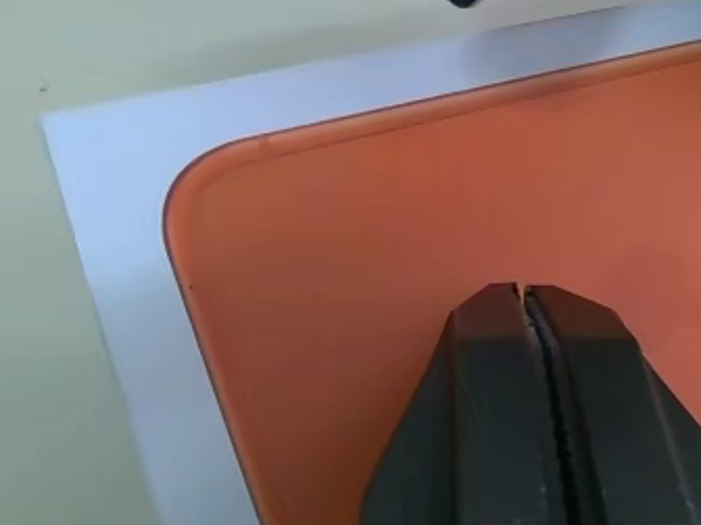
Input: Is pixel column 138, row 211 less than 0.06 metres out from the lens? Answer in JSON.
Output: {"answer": false}
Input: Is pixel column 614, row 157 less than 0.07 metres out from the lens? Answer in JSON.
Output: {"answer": false}
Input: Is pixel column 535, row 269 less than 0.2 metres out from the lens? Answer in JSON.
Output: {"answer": true}
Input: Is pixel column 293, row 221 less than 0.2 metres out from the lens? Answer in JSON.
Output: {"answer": true}
